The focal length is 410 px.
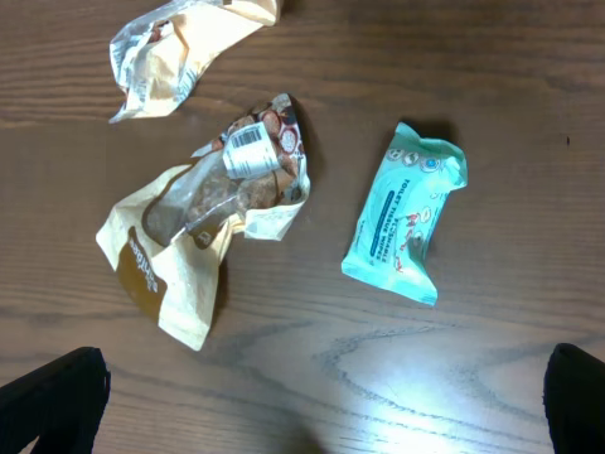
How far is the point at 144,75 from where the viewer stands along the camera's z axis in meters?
0.327

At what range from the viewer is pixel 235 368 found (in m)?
0.365

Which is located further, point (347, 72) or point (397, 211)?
point (347, 72)

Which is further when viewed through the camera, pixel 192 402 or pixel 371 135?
pixel 192 402

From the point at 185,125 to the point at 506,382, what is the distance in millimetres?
343

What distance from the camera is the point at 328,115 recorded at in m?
0.341

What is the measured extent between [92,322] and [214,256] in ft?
0.508

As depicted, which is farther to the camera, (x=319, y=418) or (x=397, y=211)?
(x=319, y=418)

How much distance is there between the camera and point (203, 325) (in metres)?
0.333

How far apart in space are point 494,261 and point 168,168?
0.289 meters

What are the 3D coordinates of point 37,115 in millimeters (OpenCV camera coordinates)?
(-267, -112, 407)

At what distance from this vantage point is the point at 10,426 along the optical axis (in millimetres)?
63

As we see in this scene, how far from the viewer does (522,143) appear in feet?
1.013

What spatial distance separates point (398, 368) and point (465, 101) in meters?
0.219

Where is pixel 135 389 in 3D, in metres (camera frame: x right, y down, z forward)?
(-0.160, 0.155, 0.388)

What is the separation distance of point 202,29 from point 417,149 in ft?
0.652

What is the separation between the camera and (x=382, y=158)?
33.2 cm

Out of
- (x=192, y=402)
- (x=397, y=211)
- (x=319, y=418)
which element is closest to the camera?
(x=397, y=211)

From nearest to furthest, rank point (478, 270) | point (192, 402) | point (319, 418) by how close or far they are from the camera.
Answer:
point (478, 270)
point (319, 418)
point (192, 402)

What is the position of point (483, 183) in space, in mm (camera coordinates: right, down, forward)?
(139, -34, 316)

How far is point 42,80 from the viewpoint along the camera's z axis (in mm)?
405

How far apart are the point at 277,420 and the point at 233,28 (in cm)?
33.7

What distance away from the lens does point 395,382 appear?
0.334m
